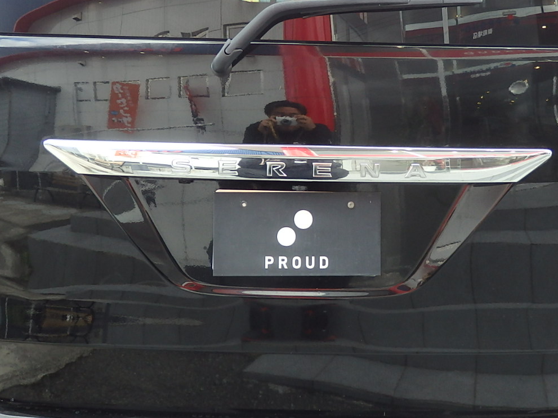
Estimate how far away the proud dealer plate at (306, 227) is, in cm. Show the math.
Endpoints: (212, 232), (380, 232)
Physical size ~ 33.1 cm
Size in pixels = 380 - 212 = 168 px
Focal length ~ 780 px
Distance = focal length * physical size / size in pixels = 780 * 33.1 / 168 = 153.7 cm
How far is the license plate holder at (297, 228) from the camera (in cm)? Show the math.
Endpoints: (212, 232), (380, 232)
Physical size ~ 33.1 cm
Size in pixels = 380 - 212 = 168 px
Distance = focal length * physical size / size in pixels = 780 * 33.1 / 168 = 153.7 cm
